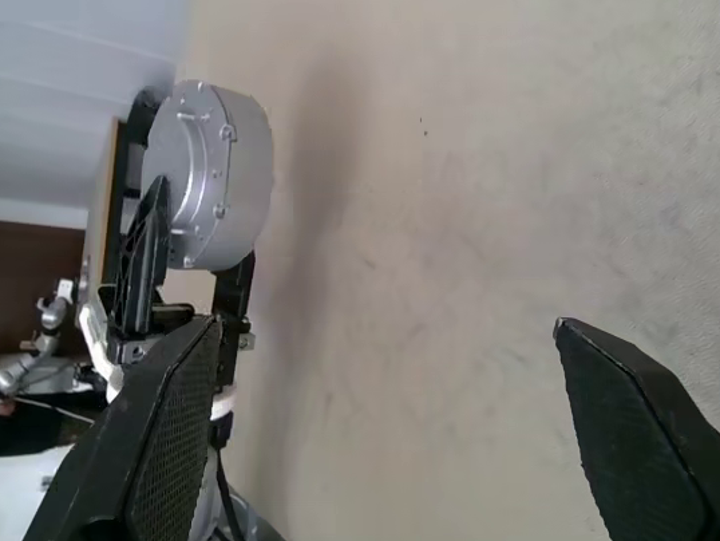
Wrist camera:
[INFO] the closed lid at pixel (182, 170) camera range: 22 centimeters
[INFO] pixel (470, 19)-pixel (629, 97) closer to camera: Pixel (629, 97)
[INFO] pixel (190, 371)-pixel (284, 318) closer to camera: Pixel (190, 371)
[INFO] dist the closed lid at pixel (182, 170) to pixel (643, 402): 19 centimeters
[INFO] estimated 3D distance, pixel (190, 371) to pixel (470, 19): 18 centimeters
